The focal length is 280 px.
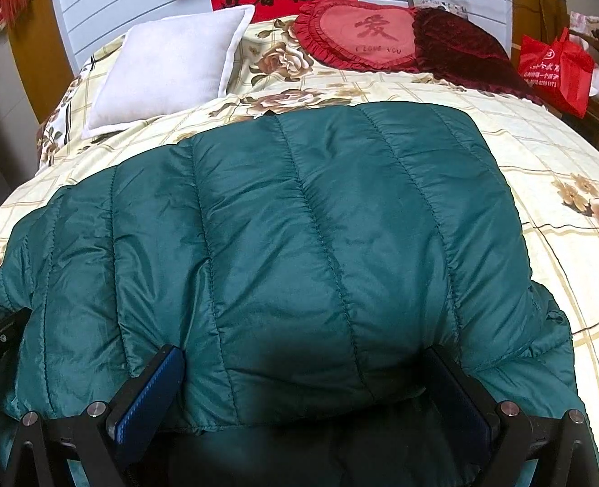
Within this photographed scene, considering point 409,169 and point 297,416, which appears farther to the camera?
point 409,169

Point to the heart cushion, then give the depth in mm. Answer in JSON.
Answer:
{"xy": [362, 36], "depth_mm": 675}

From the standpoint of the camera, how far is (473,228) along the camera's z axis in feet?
0.35

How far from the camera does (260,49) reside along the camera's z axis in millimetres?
707

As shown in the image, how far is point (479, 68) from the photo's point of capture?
2.092 feet

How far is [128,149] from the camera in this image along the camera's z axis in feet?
1.37

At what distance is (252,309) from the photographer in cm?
10.1

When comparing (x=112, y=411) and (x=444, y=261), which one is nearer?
(x=112, y=411)

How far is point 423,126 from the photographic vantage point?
14.2cm

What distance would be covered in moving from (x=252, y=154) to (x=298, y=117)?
0.04 metres

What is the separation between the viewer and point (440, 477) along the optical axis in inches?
2.60

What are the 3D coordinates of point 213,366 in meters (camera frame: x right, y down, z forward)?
(-0.033, 0.046, 0.096)

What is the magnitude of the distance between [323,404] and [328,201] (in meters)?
0.08

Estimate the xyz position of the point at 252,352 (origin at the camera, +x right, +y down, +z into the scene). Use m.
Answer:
(-0.017, 0.040, 0.096)

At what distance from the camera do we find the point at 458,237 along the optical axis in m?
0.11

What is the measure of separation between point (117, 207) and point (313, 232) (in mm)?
101

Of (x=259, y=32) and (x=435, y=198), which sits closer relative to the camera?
(x=435, y=198)
